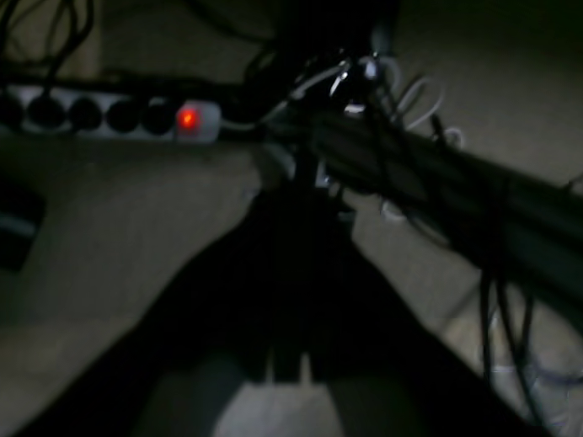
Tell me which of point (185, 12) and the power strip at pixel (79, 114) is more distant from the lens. Probably point (185, 12).
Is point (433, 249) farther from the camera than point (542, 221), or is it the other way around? That's point (433, 249).
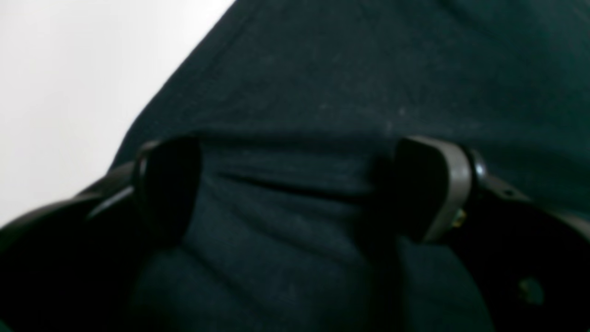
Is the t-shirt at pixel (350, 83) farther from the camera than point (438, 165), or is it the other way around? That's the t-shirt at pixel (350, 83).
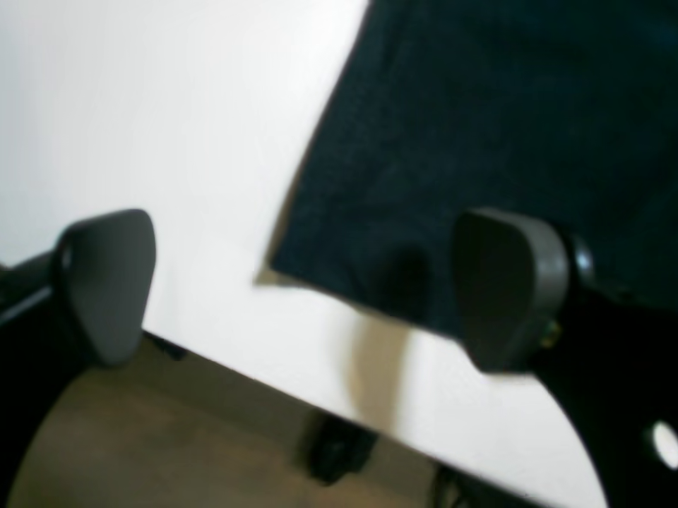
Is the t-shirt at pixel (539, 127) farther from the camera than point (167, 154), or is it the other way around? That's the t-shirt at pixel (539, 127).
